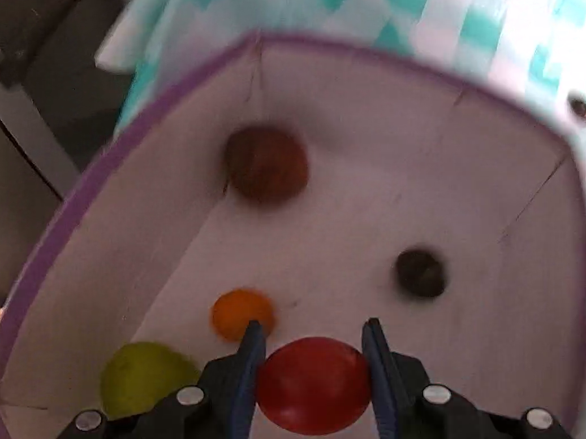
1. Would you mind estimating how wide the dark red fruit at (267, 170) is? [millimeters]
65 mm
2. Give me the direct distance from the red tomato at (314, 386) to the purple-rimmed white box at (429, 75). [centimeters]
21.0 cm
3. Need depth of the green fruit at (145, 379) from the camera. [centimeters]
16.9 cm
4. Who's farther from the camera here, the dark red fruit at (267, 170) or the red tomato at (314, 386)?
the dark red fruit
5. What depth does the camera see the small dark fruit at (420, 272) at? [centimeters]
23.2 cm
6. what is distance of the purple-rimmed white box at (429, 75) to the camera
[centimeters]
21.1 cm
